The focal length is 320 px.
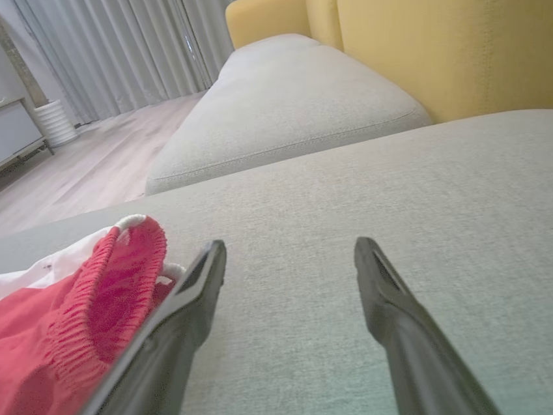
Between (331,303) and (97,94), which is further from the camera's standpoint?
(97,94)

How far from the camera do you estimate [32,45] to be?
322.5 cm

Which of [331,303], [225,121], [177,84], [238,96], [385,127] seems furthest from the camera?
[177,84]

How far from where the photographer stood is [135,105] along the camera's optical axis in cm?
364.9

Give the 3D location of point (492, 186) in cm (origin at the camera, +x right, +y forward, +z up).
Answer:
(16.6, 24.1, 1.6)

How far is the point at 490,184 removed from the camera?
0.803 feet

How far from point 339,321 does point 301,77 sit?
2.512 feet

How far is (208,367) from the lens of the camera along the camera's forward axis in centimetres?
16.9

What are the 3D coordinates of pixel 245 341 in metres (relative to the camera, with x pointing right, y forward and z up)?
(-0.018, 0.176, -0.075)

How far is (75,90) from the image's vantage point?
11.692 ft

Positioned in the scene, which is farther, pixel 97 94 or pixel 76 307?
pixel 97 94

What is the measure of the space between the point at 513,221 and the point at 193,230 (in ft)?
0.804

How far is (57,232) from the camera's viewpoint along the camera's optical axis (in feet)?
1.276

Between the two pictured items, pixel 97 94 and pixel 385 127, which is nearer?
pixel 385 127

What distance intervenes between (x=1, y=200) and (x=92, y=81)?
2015mm

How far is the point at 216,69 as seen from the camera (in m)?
3.470

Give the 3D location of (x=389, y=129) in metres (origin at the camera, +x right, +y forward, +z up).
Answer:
(0.191, 0.542, 0.132)

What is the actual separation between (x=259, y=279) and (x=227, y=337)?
0.045 meters

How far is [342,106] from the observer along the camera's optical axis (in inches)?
23.36

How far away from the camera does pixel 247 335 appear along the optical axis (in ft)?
0.590

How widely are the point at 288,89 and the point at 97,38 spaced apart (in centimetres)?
349.1

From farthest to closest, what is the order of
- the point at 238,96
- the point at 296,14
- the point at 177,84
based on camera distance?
the point at 177,84, the point at 296,14, the point at 238,96

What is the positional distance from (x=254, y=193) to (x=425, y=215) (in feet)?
0.535
